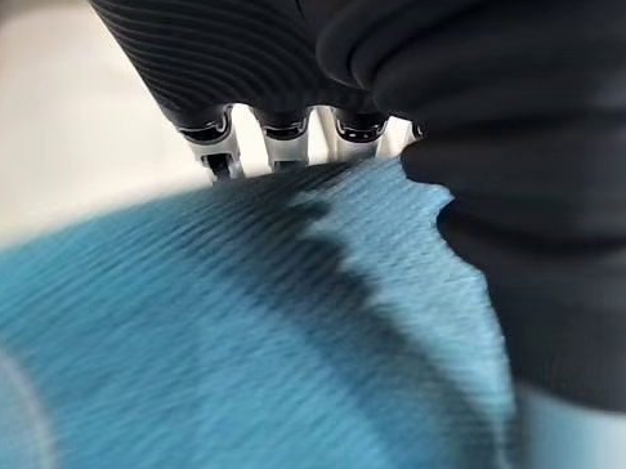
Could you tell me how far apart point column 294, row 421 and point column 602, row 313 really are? 5.8 cm
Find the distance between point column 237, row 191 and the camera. 10.8 cm
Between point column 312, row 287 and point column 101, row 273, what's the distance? 4.7 cm
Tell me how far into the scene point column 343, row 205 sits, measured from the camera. 10.8 cm
